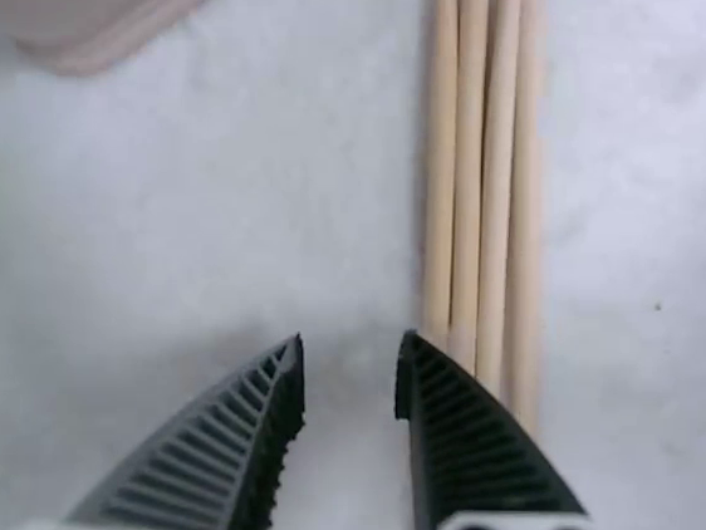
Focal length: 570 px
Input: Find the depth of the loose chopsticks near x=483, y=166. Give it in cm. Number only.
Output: 13.5
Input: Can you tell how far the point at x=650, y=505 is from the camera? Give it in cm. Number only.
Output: 14.7
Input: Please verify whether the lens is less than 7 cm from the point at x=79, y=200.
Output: No.
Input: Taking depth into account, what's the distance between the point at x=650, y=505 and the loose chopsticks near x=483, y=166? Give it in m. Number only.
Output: 0.096
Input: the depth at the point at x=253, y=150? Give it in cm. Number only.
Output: 13.6
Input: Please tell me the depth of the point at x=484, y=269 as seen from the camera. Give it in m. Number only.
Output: 0.136
